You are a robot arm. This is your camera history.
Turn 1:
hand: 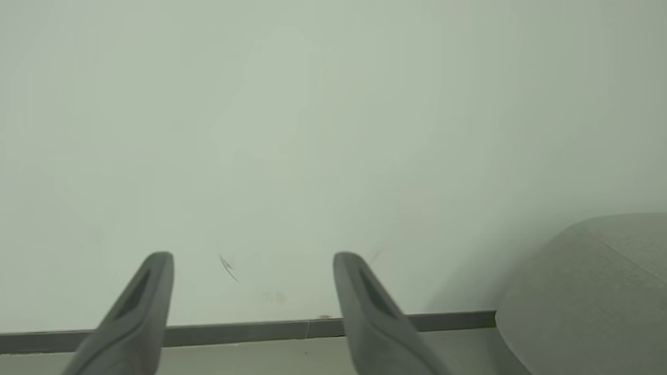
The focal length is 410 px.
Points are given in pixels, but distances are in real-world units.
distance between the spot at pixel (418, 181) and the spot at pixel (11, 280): 64.7 cm.
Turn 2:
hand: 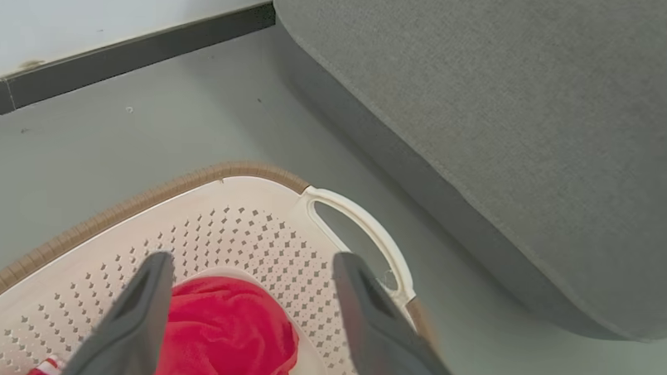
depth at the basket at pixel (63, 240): 21.6 cm.
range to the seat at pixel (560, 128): 35.5 cm.
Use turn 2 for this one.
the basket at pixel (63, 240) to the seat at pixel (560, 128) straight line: 37.5 cm.
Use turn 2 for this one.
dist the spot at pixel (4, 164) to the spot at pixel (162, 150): 16.5 cm.
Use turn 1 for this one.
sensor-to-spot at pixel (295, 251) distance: 65.8 cm.
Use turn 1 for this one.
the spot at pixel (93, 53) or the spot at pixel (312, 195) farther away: The spot at pixel (312, 195).
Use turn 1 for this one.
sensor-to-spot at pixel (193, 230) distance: 58.3 cm.
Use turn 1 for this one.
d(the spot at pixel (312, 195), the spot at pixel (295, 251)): 10.6 cm.
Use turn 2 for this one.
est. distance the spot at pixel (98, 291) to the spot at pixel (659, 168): 42.1 cm.
